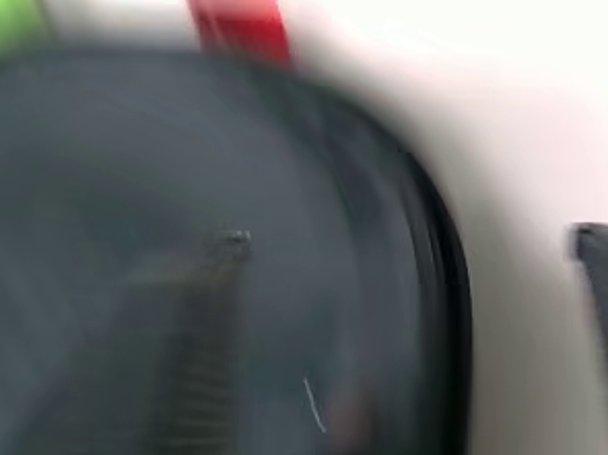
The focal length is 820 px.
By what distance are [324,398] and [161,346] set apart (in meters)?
0.050

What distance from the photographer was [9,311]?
6.36 inches

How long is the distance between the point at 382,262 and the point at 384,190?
15 mm

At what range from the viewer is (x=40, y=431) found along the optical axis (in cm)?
6.8

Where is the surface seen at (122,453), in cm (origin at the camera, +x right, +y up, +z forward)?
(-1.4, -1.8, 6.4)

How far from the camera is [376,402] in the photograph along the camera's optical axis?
11.8cm

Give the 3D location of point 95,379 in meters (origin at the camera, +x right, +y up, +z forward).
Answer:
(-0.018, -0.013, 0.071)

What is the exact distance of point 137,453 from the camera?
0.064m

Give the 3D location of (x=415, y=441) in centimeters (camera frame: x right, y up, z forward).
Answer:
(1.7, -3.1, 11.8)

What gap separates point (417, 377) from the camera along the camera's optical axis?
121 millimetres

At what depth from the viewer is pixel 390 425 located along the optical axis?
0.381 ft

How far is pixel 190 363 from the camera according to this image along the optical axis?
0.240 feet

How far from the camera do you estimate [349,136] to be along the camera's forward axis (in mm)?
151

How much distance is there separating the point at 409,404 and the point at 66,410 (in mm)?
62

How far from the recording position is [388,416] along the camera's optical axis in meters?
0.117
